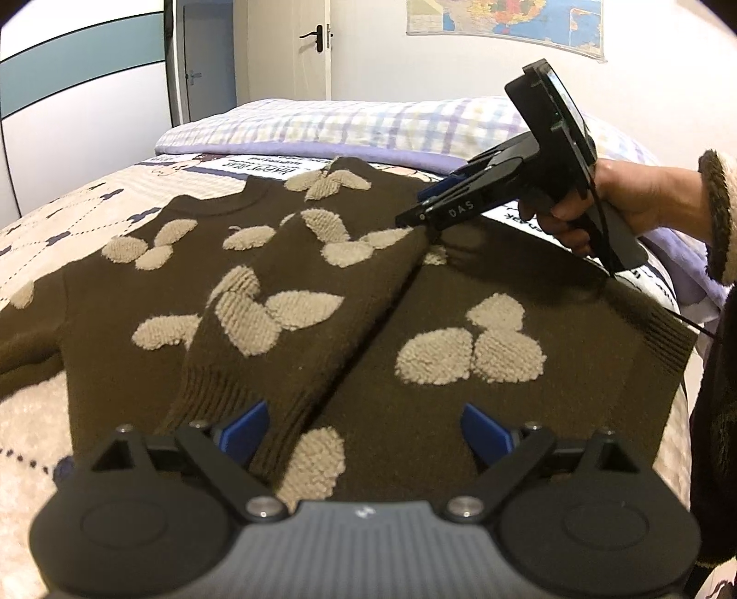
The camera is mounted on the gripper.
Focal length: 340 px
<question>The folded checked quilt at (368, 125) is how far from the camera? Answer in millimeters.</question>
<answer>Approximately 550 mm.</answer>
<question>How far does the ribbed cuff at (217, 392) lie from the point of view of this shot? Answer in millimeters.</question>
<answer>I'd say 151 mm.</answer>
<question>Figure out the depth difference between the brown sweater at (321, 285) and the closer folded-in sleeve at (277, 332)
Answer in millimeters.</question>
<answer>About 36 mm.</answer>
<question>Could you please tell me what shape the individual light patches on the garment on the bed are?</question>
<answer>Rounded ovals, like petals</answer>
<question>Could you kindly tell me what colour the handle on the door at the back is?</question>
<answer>Black</answer>
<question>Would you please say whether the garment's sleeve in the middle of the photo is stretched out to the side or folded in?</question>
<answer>Folded in across the garment</answer>
